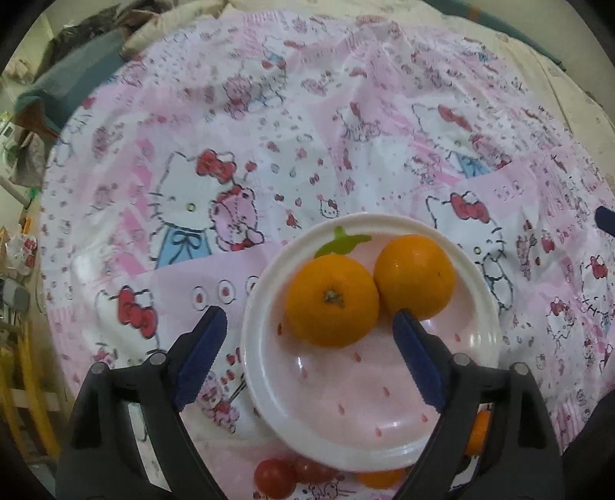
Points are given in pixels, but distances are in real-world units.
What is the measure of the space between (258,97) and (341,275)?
268 millimetres

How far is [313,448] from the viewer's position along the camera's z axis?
0.361ft

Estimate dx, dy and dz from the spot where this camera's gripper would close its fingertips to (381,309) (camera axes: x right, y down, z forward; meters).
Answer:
(0.051, 0.009, 0.027)

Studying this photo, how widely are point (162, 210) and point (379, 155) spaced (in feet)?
0.741

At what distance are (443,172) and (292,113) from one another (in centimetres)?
18.6

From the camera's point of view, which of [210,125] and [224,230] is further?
[210,125]

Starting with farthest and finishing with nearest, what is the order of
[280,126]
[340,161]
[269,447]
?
[280,126]
[340,161]
[269,447]

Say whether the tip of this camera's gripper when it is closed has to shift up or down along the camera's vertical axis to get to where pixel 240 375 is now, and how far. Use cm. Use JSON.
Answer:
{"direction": "down", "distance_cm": 5.9}

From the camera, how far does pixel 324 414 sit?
138 millimetres

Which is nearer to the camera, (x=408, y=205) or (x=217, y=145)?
(x=408, y=205)

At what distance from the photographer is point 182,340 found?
0.259 feet

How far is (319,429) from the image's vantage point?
12.7cm

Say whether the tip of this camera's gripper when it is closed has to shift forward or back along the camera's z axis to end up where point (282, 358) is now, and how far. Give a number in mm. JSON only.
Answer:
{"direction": "forward", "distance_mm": 25}

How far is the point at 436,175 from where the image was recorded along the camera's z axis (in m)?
0.220

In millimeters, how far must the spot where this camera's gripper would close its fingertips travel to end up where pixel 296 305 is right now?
13

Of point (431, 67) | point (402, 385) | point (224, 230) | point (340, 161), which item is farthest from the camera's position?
point (431, 67)

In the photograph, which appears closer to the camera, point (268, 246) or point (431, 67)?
point (268, 246)

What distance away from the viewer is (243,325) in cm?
15.2

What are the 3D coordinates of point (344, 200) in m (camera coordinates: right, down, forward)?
(0.032, -0.041, 0.210)

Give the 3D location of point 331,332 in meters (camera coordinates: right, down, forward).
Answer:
(0.013, 0.051, 0.134)

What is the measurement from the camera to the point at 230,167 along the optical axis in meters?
0.216

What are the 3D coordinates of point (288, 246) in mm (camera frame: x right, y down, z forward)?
(-16, 0, 178)

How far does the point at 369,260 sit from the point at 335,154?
0.106 m

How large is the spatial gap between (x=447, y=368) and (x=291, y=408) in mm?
114

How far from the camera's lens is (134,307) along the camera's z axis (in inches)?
5.93

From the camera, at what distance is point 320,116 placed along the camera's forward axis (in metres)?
0.241

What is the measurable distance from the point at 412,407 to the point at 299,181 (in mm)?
214
